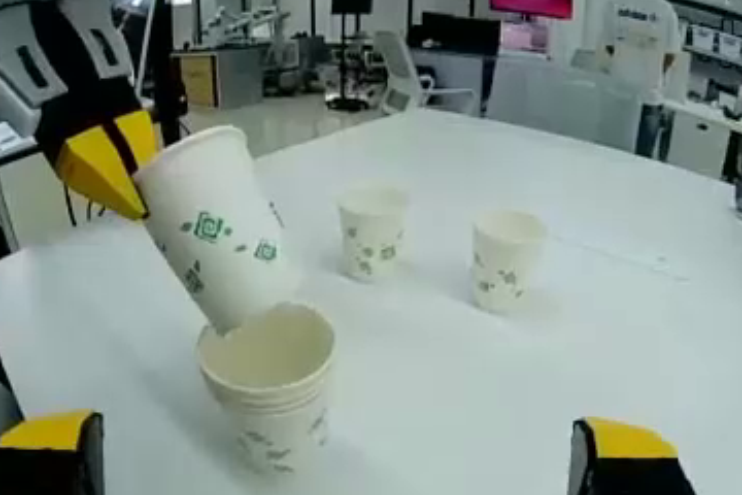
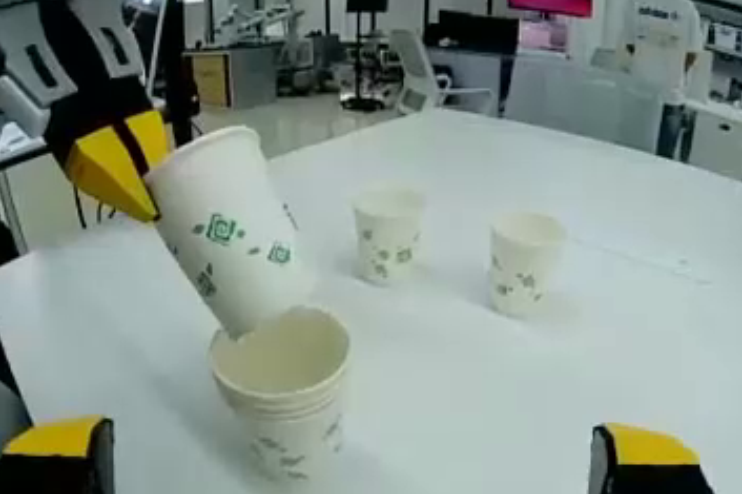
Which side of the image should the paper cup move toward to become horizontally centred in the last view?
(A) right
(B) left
A
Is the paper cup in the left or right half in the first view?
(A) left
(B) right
A
